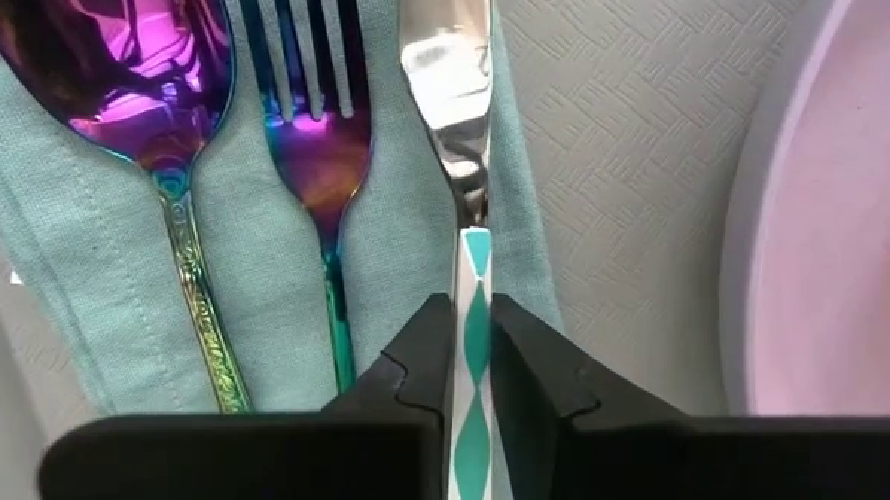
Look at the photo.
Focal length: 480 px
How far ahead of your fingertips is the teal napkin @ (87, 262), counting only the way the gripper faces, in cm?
1.0 cm
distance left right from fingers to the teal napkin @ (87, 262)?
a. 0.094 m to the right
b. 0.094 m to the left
b
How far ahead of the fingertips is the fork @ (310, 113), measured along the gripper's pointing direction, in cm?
1.6 cm
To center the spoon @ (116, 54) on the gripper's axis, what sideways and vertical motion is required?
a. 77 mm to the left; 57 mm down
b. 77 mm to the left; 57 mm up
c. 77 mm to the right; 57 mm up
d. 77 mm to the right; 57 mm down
b
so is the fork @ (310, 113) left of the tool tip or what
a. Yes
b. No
a
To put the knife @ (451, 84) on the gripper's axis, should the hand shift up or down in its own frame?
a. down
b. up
b
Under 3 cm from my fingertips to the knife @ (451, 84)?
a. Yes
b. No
b
